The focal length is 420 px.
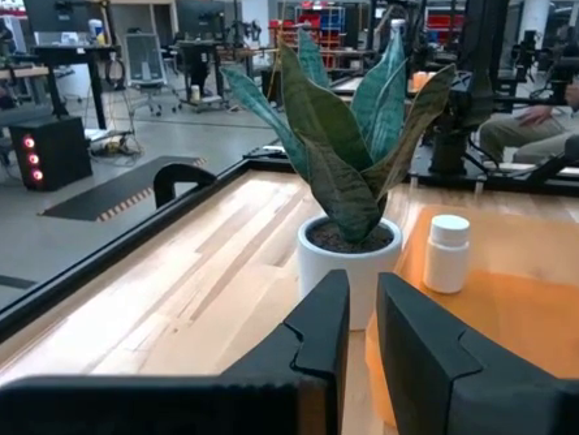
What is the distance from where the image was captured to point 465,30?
0.611 m

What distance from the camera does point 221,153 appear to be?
11.063 feet

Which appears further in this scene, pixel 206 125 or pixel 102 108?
pixel 206 125

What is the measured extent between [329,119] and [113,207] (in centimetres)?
257.5

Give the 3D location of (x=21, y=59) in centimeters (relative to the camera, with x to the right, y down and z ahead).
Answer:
(-186.0, -110.4, 311.3)

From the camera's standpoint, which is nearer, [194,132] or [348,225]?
[348,225]

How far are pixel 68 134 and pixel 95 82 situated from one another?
0.787 meters

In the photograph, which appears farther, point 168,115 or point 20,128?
point 168,115

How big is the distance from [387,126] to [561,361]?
233mm

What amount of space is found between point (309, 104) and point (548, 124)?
1576 millimetres

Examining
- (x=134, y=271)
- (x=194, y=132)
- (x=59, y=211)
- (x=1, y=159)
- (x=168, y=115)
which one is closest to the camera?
(x=134, y=271)

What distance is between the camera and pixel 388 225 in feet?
1.230

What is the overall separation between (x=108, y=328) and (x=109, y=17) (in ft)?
13.275

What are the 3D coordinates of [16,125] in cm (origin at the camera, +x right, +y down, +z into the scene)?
(-171.5, -57.8, 281.4)

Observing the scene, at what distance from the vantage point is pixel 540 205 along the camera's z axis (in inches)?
23.46

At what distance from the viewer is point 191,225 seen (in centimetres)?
56.0

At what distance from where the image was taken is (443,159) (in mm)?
686

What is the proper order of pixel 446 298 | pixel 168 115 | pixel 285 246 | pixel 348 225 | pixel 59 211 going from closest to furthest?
pixel 348 225
pixel 446 298
pixel 285 246
pixel 59 211
pixel 168 115

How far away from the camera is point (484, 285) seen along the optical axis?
1.349 ft

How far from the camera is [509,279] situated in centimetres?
42.0

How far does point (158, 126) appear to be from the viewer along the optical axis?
423.2cm

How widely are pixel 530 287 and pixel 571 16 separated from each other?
394.1 centimetres

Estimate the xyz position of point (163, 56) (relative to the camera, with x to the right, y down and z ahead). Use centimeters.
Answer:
(-132.7, -170.8, 462.0)
